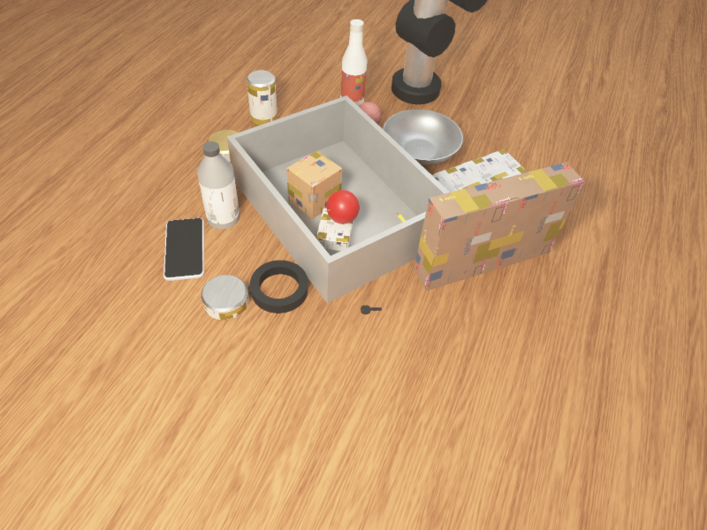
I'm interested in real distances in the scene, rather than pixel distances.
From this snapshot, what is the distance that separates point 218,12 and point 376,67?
54.6 centimetres

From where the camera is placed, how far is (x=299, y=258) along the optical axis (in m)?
1.12

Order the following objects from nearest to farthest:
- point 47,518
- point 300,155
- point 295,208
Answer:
point 47,518, point 295,208, point 300,155

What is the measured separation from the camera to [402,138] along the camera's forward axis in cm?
140.4

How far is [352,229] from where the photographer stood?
3.940 feet

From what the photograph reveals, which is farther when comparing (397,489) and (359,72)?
(359,72)

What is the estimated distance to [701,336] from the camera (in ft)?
3.56

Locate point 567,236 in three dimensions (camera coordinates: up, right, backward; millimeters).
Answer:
(62, 461, -1232)

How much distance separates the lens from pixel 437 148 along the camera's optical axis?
4.557 ft

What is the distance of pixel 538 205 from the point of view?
1.04 m

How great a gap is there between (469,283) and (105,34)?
1.28 meters

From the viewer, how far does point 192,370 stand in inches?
38.74

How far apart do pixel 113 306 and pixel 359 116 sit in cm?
65.0

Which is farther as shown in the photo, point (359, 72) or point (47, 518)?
point (359, 72)

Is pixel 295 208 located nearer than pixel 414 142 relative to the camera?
Yes

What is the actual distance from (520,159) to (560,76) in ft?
1.36

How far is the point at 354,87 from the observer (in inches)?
55.16

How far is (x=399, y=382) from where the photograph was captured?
3.247 ft

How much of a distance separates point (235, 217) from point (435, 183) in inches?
16.39

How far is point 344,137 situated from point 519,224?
51.1 centimetres

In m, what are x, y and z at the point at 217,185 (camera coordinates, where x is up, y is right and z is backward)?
(0.152, -0.261, -1.101)

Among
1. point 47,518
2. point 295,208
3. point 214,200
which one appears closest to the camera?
point 47,518

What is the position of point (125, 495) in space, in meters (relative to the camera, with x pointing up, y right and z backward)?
(-0.341, -0.337, -0.849)
